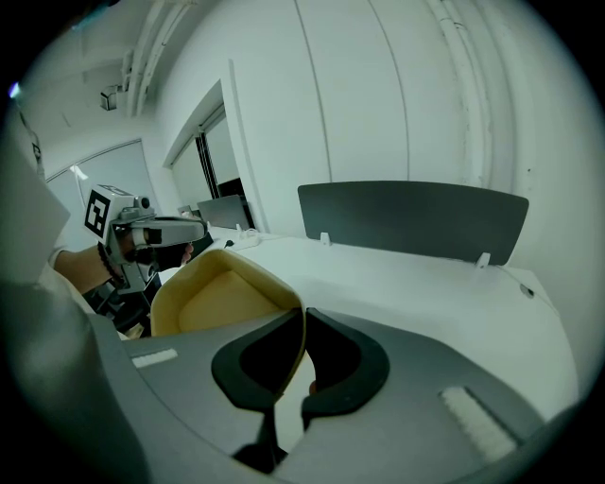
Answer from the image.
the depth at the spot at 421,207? approximately 0.335 metres
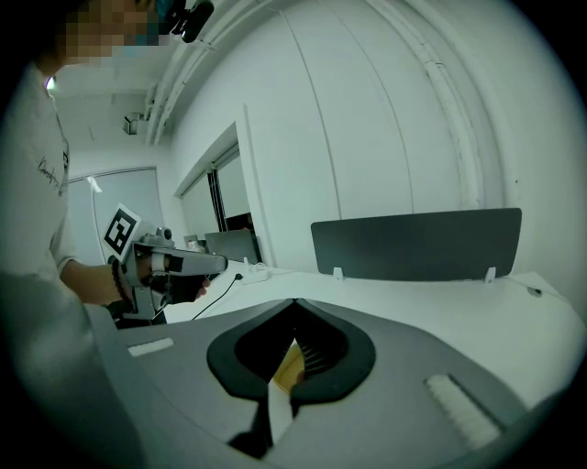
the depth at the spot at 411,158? approximately 0.385 metres
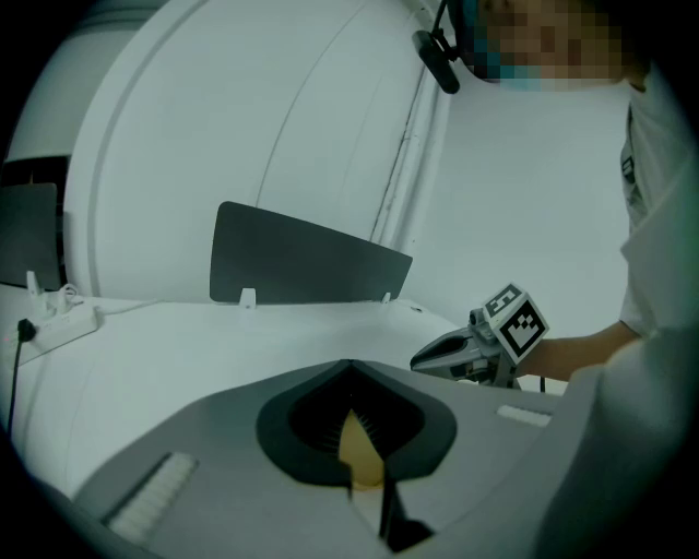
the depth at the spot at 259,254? approximately 0.357 metres
